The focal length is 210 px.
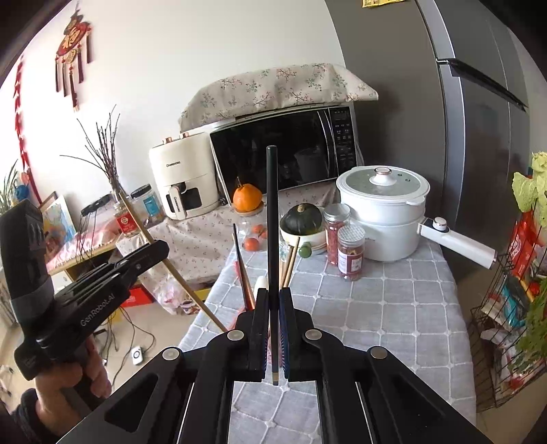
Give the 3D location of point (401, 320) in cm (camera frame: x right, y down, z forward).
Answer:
(24.3, 15.4, 33.2)

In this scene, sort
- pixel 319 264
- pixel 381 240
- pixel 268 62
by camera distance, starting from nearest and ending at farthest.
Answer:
pixel 381 240, pixel 319 264, pixel 268 62

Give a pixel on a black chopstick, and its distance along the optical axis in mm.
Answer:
[272, 212], 109 mm

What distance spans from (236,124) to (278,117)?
122 mm

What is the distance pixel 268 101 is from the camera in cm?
48.9

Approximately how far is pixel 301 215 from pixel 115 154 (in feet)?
3.10

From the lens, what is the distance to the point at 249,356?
0.228 ft

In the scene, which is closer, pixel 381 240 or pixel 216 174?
pixel 381 240

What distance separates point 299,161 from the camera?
62.5cm

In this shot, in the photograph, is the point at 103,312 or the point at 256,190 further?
the point at 256,190

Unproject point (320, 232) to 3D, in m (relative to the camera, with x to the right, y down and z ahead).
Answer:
(0.111, -0.020, 0.504)

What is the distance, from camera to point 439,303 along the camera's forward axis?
32.3cm

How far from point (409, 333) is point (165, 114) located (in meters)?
1.12

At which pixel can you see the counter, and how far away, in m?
[393, 307], 0.361 m

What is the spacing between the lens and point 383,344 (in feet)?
1.01

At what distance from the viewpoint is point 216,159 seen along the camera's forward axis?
57.9 centimetres

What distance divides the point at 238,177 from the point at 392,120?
0.57 meters

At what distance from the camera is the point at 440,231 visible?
35.2 centimetres

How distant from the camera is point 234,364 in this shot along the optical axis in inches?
2.61
